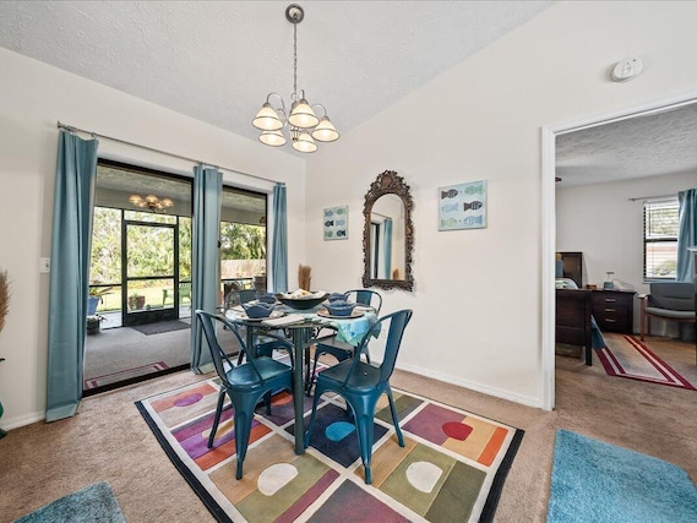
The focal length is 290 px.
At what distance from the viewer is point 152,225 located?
4837mm

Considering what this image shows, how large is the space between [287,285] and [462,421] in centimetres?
262

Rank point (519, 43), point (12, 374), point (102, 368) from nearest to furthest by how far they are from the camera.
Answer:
point (12, 374)
point (519, 43)
point (102, 368)

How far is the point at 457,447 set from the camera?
6.20 ft

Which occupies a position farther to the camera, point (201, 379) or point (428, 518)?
point (201, 379)

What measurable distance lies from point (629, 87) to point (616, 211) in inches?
158

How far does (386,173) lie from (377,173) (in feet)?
0.52

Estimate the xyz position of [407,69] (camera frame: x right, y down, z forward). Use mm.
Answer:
(555, -1846, 2827)

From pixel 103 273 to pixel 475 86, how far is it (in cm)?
565

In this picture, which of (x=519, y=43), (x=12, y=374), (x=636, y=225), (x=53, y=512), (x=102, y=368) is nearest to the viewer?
(x=53, y=512)

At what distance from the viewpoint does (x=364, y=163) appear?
3.57 m

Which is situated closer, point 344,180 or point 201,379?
point 201,379

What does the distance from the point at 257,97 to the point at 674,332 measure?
6.58 meters

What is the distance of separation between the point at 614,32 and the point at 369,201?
7.59 ft

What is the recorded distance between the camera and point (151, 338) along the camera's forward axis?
4.21 meters

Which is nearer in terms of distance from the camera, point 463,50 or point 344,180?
point 463,50

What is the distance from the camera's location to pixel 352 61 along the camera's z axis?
2.69 m

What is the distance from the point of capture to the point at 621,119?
2162 millimetres

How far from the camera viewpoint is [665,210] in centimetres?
488

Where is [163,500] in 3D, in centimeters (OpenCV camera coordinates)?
(-93, 120, 144)

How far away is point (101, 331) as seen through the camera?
4.49 m

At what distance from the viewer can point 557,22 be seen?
7.66ft

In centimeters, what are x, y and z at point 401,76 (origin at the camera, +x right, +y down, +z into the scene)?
(51, -183, 291)
